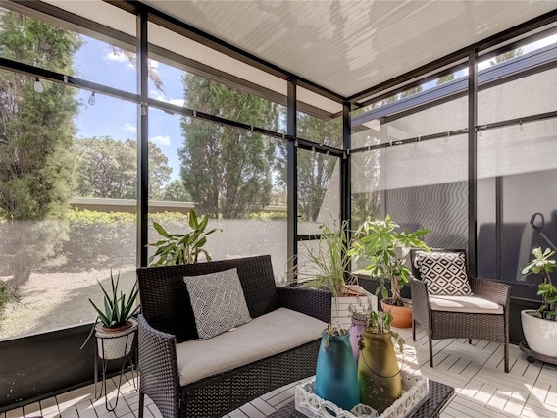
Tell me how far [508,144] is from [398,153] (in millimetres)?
1166

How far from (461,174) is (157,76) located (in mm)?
3345

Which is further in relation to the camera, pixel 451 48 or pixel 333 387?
pixel 451 48

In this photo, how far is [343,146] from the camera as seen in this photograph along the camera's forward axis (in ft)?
14.4

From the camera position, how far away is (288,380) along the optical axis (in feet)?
6.10

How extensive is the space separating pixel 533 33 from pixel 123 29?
3.84 metres

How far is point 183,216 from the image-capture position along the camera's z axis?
280 cm

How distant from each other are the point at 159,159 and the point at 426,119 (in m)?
3.12

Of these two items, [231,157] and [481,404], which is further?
[231,157]

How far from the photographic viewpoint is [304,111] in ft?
13.0

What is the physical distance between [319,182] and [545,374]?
9.55 ft

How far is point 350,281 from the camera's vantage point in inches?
133

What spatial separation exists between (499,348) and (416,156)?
2.23 meters

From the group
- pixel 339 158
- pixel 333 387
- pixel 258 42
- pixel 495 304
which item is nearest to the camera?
pixel 333 387

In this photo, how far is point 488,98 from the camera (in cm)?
315

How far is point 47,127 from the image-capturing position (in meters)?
2.20

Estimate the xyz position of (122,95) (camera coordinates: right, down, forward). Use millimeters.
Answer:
(-1279, -927, 2444)

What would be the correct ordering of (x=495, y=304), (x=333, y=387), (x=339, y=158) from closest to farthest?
(x=333, y=387) → (x=495, y=304) → (x=339, y=158)

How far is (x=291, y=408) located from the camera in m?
1.30

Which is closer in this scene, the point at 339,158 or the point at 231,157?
the point at 231,157

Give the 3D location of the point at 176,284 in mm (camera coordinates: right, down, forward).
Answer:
(-707, 518, 2057)

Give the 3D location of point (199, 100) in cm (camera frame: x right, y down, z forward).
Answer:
(-79, -108, 297)

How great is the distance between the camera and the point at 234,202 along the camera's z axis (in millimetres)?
3202
